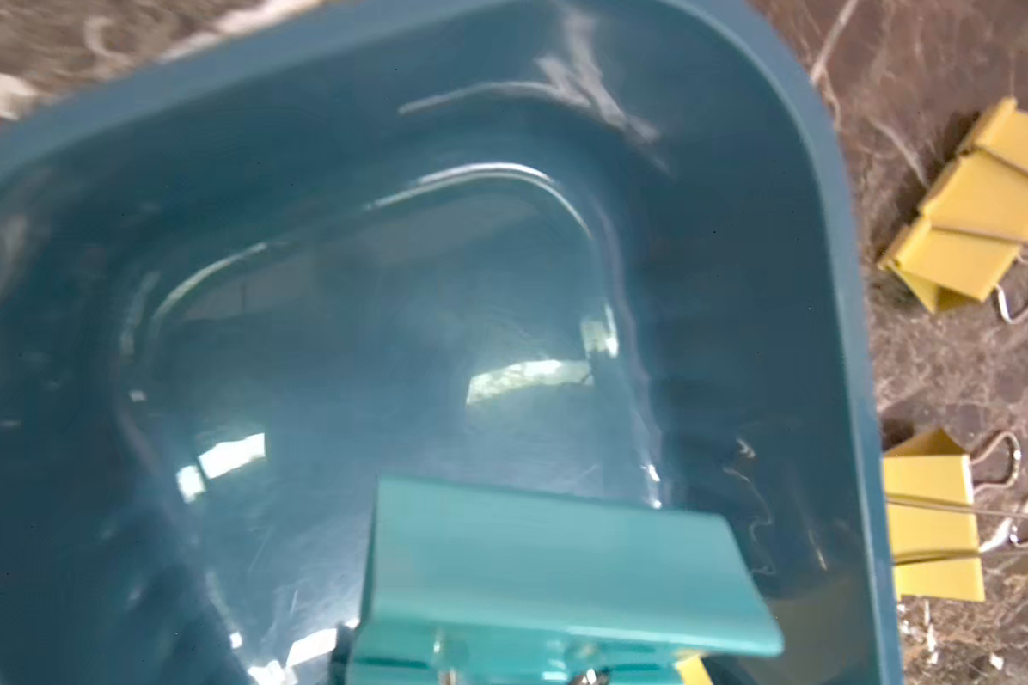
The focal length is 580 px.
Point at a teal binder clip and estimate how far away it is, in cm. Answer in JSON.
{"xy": [524, 590], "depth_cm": 6.9}
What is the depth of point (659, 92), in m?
0.111
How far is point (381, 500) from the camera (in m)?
0.073
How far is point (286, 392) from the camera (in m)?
0.153
